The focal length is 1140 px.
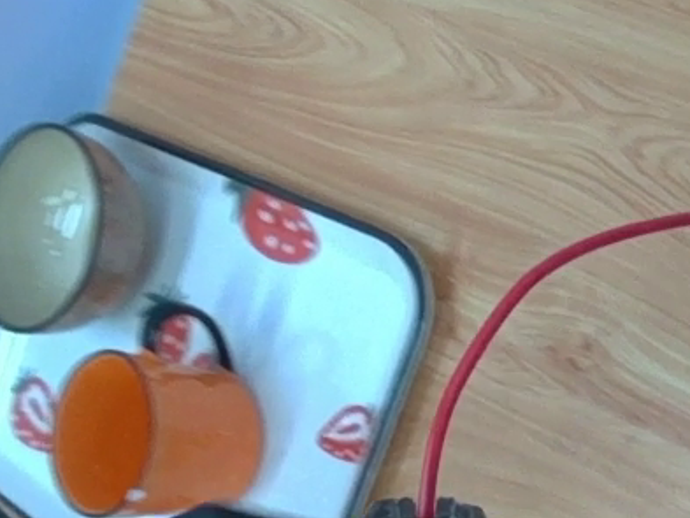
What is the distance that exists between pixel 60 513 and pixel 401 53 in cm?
36.8

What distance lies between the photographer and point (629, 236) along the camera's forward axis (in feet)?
1.729

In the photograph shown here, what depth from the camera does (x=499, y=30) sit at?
0.597 metres

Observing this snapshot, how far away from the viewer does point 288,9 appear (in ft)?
2.303

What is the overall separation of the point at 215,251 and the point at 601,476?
0.291 m

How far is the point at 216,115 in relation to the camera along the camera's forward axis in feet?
2.380

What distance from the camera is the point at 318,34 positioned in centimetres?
68.1

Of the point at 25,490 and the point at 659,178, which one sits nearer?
the point at 659,178

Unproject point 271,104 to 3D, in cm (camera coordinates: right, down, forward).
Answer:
(-4.3, -9.1, 69.7)

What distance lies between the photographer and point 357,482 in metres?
0.590

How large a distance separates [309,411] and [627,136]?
8.97 inches

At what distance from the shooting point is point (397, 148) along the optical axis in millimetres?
627

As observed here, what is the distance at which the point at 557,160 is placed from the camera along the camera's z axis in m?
0.560

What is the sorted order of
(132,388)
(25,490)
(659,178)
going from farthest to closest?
(25,490)
(132,388)
(659,178)

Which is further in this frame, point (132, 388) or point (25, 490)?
point (25, 490)

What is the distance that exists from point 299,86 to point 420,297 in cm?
17.2

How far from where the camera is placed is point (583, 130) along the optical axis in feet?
1.817

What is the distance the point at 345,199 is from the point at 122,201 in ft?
0.472

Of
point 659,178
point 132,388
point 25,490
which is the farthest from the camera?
point 25,490

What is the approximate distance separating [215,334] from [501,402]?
197 mm

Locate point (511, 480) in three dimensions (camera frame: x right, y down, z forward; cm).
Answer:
(8.2, 10.8, 54.2)

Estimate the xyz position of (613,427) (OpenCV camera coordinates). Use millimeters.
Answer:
(125, 78, 514)
